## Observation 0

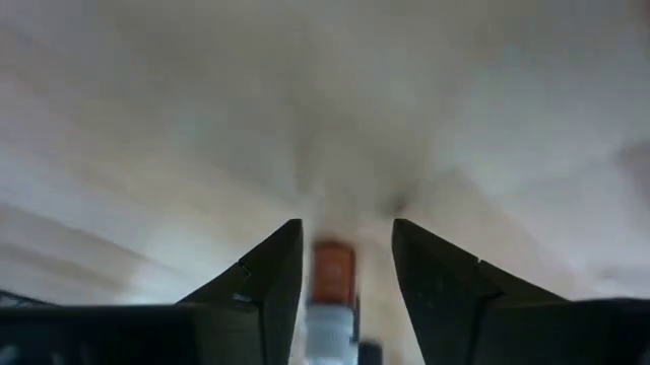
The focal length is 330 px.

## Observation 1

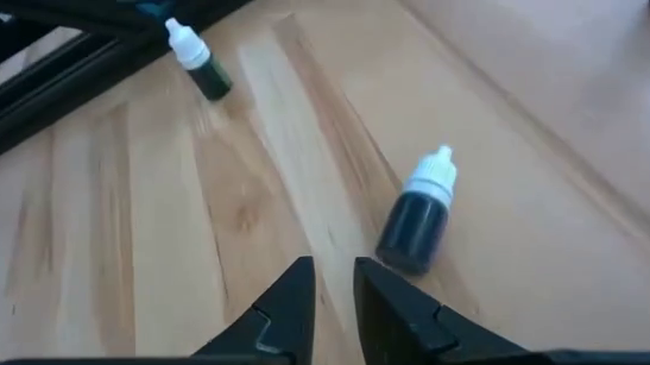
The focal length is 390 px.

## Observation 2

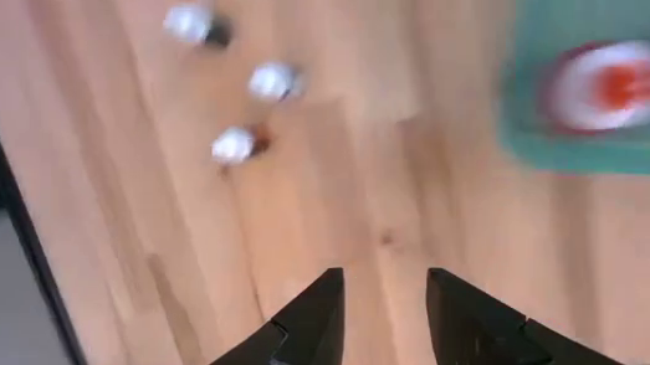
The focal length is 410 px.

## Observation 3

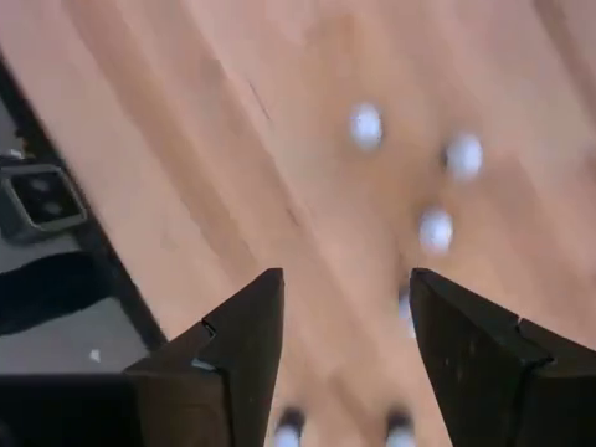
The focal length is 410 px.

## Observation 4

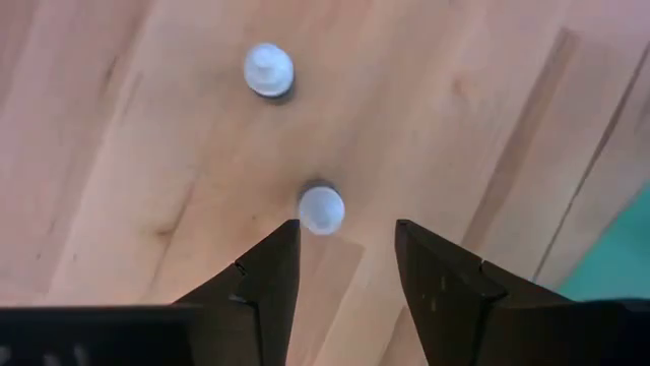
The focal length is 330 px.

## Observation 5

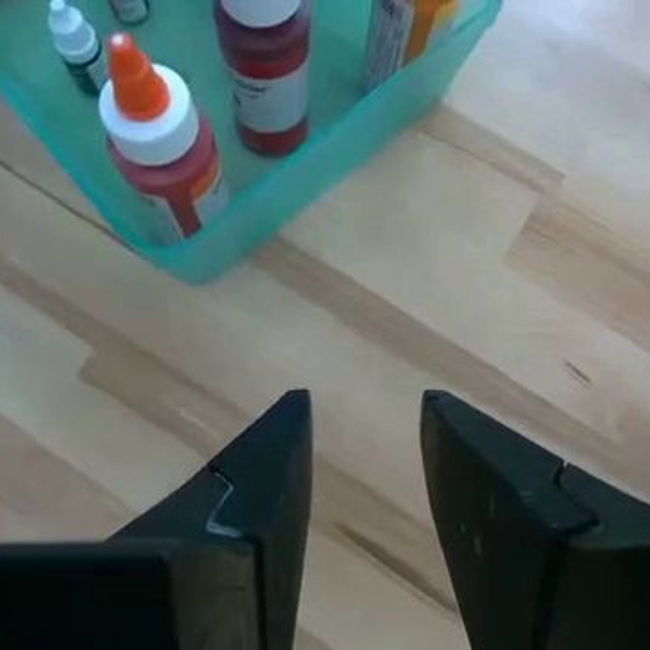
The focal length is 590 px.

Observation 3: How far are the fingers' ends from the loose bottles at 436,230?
approx 11.9 cm
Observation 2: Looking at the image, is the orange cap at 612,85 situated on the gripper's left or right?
I'd say right.
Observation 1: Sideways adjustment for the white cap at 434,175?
My estimate is 3.5 cm to the right.
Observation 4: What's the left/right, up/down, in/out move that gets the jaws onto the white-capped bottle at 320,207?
1.2 cm to the left, 0.3 cm up and 1.8 cm forward from the fingertips.
